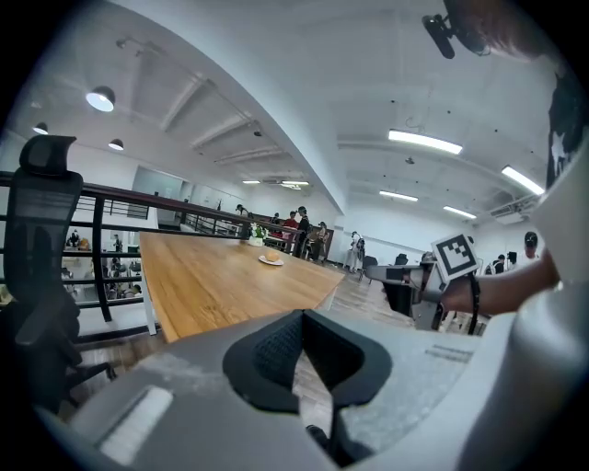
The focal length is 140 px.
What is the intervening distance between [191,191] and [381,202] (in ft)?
25.883

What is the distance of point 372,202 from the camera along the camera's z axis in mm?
4995

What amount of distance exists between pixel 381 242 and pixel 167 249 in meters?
5.728

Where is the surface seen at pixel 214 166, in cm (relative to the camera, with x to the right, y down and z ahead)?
(-393.7, -343.3, 571.2)

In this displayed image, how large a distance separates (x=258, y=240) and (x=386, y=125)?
3.348 metres

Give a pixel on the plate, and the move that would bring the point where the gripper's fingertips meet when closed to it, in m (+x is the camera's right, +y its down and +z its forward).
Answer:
[267, 261], offset (-0.178, 0.090, 0.681)

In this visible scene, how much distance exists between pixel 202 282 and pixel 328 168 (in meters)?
3.350

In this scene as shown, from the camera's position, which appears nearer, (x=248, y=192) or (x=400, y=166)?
(x=400, y=166)

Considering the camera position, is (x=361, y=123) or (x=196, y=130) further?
(x=196, y=130)

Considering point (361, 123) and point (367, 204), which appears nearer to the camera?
point (361, 123)

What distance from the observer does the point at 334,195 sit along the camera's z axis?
3.791 metres

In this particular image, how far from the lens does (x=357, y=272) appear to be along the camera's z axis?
487.5 centimetres

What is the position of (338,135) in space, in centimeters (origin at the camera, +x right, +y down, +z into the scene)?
(103.2, -253.2, 293.9)

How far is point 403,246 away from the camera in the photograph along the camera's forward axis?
4481 mm

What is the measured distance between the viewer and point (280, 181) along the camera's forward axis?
5732 millimetres

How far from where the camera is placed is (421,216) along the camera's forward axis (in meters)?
4.276

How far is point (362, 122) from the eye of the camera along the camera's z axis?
2.318 meters

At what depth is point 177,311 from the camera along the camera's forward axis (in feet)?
0.729
